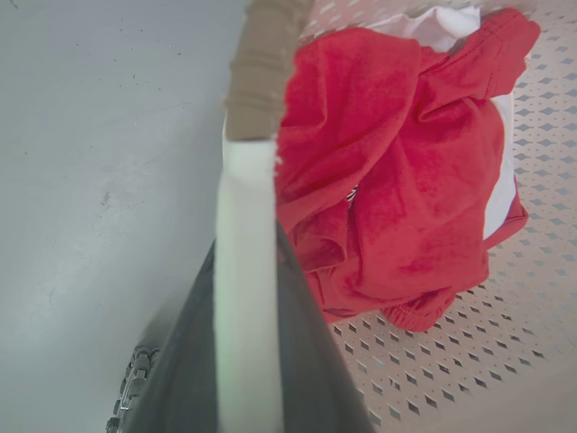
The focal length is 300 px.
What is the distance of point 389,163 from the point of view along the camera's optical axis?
0.590 ft

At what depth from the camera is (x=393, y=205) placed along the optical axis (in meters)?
0.178

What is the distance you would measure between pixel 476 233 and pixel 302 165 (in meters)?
0.124

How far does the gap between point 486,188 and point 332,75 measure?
0.392 ft

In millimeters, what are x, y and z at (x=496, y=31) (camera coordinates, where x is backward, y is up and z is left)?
(-186, 116, -130)

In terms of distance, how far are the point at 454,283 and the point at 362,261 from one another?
71 millimetres

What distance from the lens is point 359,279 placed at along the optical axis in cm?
19.0

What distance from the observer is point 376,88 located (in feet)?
0.548

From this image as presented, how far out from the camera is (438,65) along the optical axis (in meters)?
0.185

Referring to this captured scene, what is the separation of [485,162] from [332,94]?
0.101m

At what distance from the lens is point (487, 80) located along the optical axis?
190mm

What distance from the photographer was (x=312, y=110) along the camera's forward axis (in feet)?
0.566

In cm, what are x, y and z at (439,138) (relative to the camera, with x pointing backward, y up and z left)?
(-17.9, 4.6, -8.9)

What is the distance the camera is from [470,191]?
0.185m

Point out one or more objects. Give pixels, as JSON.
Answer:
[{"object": "white handle", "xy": [244, 211]}]
